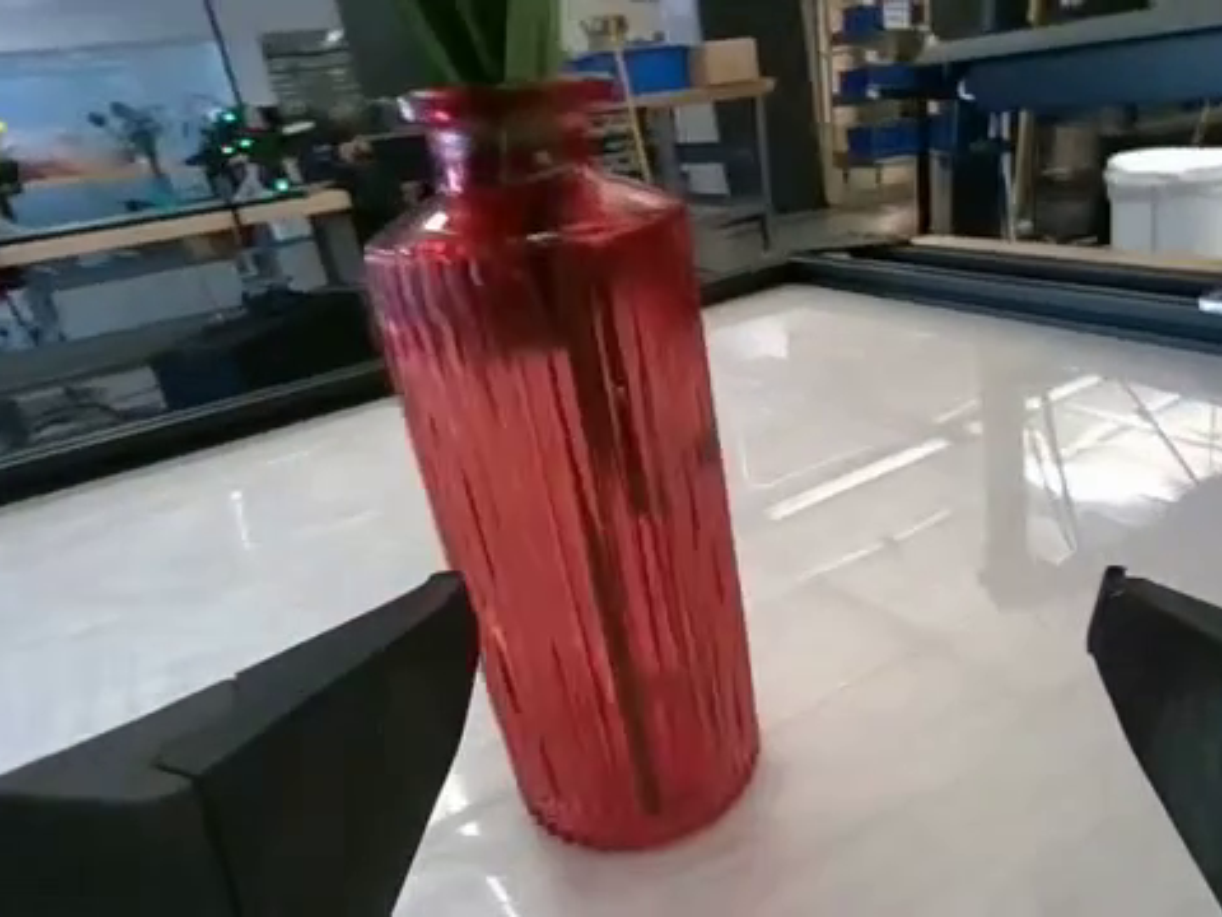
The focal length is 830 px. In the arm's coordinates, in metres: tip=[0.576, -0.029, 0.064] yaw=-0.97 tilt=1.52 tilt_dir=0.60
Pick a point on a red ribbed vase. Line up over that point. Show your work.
Red ribbed vase: pixel (574, 485)
Spot straight below the gripper: below the image
Offset right in the image ≈ -0.032 m
Offset up in the image ≈ 0.023 m
Image right, in the arm's axes = (cos(yaw), sin(yaw)) = (cos(-0.97), sin(-0.97)) = (0.565, -0.825)
Image up, in the arm's axes = (-sin(yaw), cos(yaw)) = (0.825, 0.565)
Move = offset right × image right + offset up × image up = -0.032 × (0.565, -0.825) + 0.023 × (0.825, 0.565) = (0.001, 0.039) m
Goal = tip + move = (0.576, -0.029) + (0.001, 0.039) = (0.577, 0.010) m
Distance to move = √(0.001² + 0.039²) = 0.039 m
Lined up to begin with (within 0.02 m)? 0.039 ≥ 0.02, so no
